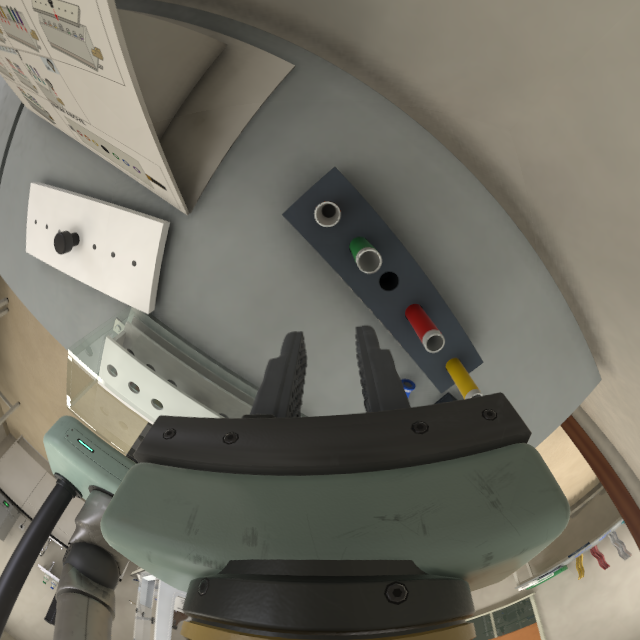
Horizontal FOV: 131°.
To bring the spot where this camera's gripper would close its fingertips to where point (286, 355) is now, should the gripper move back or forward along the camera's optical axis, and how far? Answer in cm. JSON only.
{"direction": "back", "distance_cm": 2.9}

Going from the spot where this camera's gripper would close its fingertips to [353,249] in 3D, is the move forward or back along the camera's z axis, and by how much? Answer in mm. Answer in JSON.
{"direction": "forward", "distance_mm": 40}

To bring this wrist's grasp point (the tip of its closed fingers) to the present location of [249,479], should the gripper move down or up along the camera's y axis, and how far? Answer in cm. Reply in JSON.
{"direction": "down", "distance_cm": 2.3}

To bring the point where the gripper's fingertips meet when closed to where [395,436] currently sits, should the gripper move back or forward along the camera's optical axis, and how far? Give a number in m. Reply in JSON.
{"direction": "back", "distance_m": 0.099}

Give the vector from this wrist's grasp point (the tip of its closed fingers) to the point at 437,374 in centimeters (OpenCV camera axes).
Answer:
(11.9, 4.4, 11.5)

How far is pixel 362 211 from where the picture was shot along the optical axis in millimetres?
218

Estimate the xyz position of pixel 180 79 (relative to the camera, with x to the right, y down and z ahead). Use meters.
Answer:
(-0.135, -0.233, 0.176)

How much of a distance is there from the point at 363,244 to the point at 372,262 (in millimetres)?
15

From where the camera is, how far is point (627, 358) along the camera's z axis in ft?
0.731

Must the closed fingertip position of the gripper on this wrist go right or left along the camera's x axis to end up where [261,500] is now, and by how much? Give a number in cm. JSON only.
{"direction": "left", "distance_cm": 1.9}

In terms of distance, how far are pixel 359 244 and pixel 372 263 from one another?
17 mm

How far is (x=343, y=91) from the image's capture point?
0.209 meters

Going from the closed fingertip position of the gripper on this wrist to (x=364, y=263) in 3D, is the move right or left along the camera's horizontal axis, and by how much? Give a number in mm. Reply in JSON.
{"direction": "right", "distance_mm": 26}

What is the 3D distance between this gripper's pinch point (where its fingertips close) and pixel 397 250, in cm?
11.6

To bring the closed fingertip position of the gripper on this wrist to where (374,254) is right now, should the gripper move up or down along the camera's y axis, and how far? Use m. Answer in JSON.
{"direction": "up", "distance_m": 0.061}

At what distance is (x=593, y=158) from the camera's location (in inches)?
3.73

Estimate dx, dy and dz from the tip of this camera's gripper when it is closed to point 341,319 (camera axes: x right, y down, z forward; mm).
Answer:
(17, -14, 143)

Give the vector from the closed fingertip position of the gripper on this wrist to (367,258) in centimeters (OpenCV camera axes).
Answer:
(3.1, -6.2, 5.0)

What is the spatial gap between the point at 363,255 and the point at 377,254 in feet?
0.179

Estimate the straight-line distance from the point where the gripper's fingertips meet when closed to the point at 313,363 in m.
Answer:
0.172
